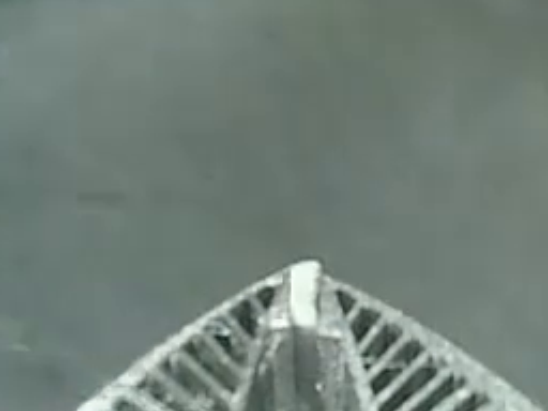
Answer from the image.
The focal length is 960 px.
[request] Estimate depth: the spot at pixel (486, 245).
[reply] About 10.3 in.
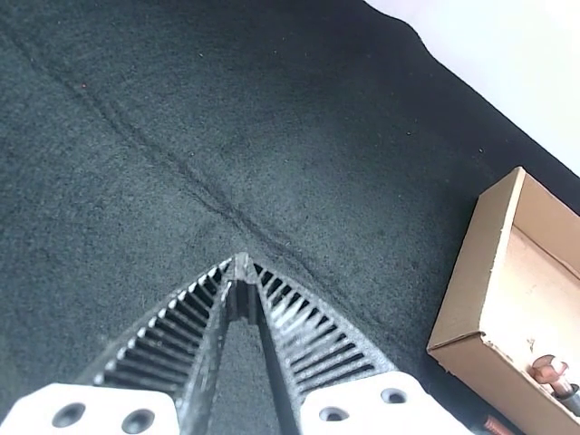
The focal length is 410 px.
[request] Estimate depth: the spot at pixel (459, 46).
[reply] About 23.5 in.
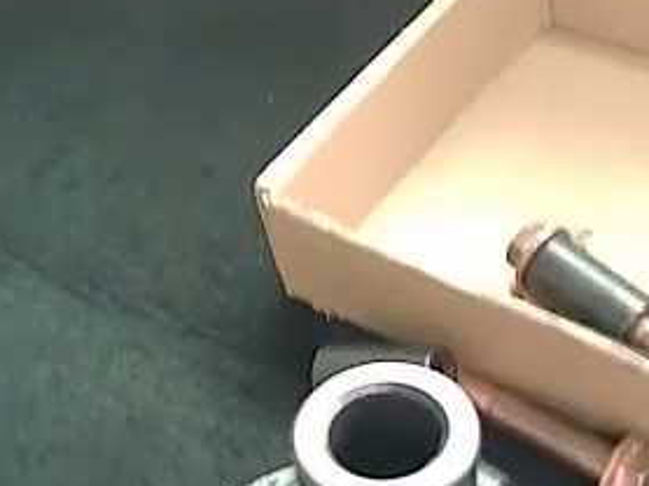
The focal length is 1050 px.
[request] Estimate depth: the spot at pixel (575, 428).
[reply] About 10.2 in.
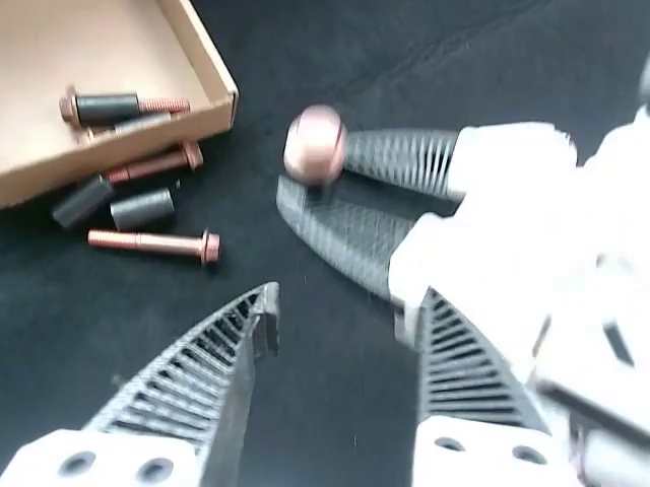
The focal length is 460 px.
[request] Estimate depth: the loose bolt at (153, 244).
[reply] About 11.7 in.
